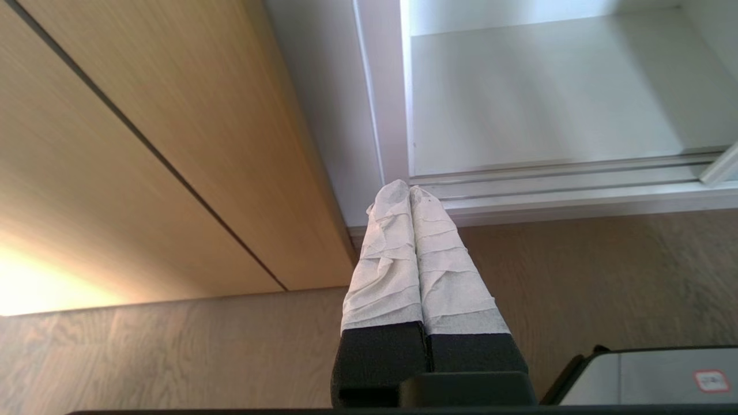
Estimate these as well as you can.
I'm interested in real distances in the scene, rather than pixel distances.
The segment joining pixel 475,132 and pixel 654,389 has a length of 0.601 meters.
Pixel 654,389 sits 0.432 meters from the camera.
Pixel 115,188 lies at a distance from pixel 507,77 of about 0.888 meters.
